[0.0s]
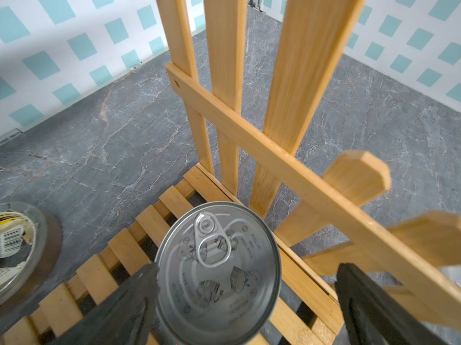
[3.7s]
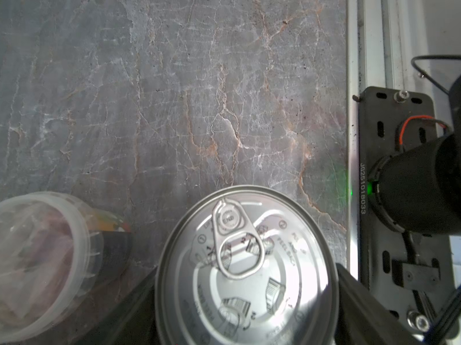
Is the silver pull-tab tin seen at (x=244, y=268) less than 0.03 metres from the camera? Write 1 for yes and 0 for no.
0
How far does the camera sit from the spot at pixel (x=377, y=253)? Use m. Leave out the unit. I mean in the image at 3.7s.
0.149
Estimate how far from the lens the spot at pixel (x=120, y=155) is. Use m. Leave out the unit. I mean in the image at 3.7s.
0.189
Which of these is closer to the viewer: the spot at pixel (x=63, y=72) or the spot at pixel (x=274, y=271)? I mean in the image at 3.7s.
spot at pixel (x=274, y=271)
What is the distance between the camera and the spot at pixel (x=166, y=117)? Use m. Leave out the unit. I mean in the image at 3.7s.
0.196
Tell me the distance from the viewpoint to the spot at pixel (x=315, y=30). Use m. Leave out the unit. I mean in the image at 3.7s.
0.213
